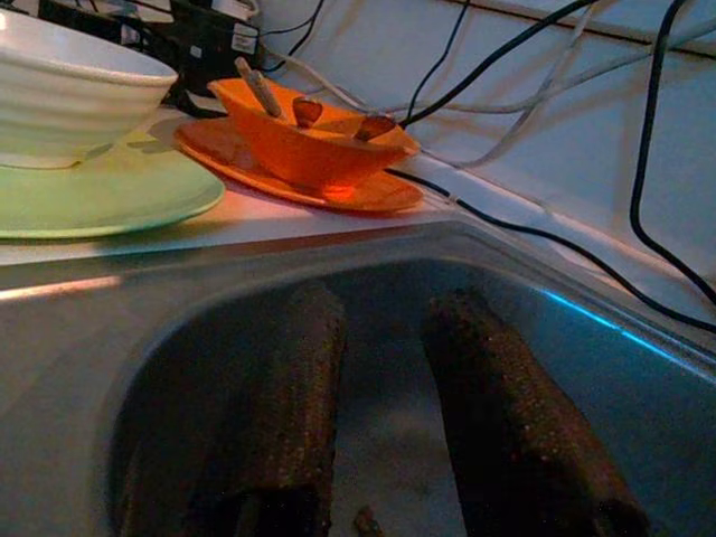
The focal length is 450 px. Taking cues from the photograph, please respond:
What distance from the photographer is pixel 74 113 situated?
216 mm

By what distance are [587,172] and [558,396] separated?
422 mm

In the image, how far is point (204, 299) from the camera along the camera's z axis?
0.20 metres

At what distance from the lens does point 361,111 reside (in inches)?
22.10

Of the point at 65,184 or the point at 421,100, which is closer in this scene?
the point at 65,184

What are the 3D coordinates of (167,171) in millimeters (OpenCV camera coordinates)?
(-122, -60, 286)

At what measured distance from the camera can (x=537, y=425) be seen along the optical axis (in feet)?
0.20

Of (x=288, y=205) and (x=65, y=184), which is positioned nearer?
(x=65, y=184)

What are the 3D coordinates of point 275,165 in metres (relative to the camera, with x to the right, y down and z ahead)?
(-0.066, -0.081, 0.361)

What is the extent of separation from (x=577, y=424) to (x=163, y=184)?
10.33 inches

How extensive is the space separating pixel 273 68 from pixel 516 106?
1.250ft

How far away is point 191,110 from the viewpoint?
0.50 m

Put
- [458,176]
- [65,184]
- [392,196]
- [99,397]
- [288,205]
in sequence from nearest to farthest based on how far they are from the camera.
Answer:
[99,397] → [65,184] → [288,205] → [392,196] → [458,176]

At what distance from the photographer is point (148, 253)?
0.21 metres

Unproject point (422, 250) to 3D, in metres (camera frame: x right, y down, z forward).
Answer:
(0.051, -0.012, 0.356)

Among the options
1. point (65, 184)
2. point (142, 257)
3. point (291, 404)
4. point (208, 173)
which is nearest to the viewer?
point (291, 404)

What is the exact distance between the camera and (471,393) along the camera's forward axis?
0.07 metres

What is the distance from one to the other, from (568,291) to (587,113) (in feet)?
0.57

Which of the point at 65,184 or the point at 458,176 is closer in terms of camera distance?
the point at 65,184

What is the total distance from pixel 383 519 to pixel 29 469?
284 mm

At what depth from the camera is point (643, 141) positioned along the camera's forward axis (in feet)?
1.09

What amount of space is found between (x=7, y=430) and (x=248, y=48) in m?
0.64

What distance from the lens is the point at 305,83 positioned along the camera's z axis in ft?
2.07
